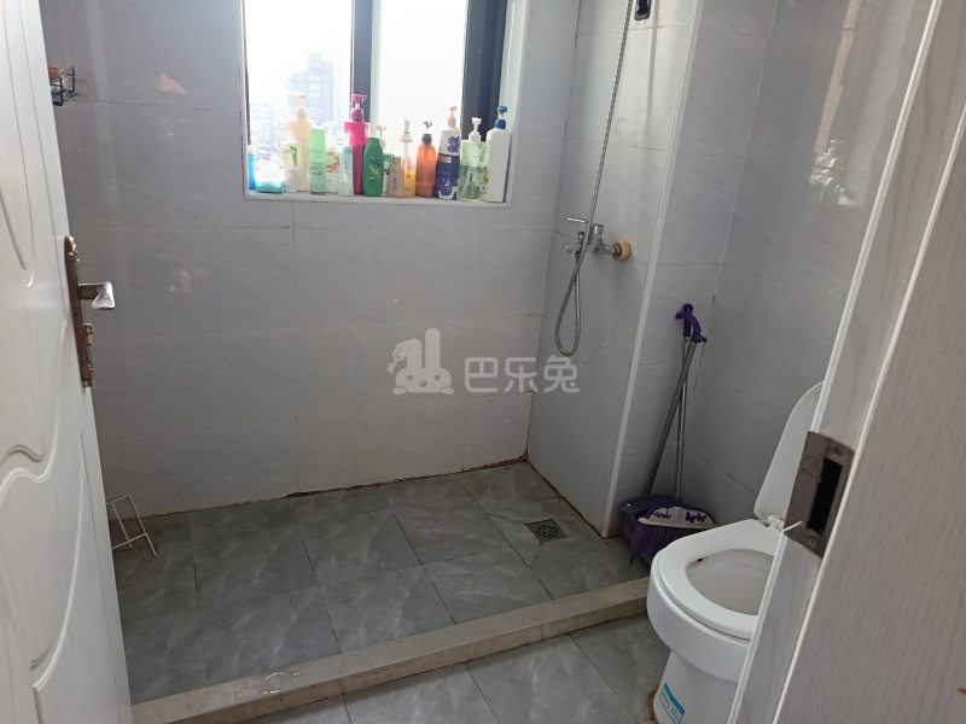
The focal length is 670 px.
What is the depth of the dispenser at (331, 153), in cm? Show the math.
Edges: (332, 123), (332, 194)
True size: about 20.9 cm
Apparent size = 194 - 123 = 71 px
Distance = focal length * true size / apparent size = 670 * 20.9 / 71 = 197.2 cm
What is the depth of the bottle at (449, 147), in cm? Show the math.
Edges: (451, 107), (445, 200)
True size: about 28.9 cm
Apparent size = sqrt((451 - 445)^2 + (200 - 107)^2) = 93 px
Distance = focal length * true size / apparent size = 670 * 28.9 / 93 = 208.2 cm
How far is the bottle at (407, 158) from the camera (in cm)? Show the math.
Edges: (406, 118), (409, 197)
True size: about 24.8 cm
Apparent size = sqrt((409 - 406)^2 + (197 - 118)^2) = 79 px
Distance = focal length * true size / apparent size = 670 * 24.8 / 79 = 210.3 cm
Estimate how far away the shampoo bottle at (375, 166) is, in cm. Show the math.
Edges: (379, 127), (374, 197)
True size: about 20.9 cm
Apparent size = sqrt((379 - 374)^2 + (197 - 127)^2) = 70 px
Distance = focal length * true size / apparent size = 670 * 20.9 / 70 = 200.0 cm
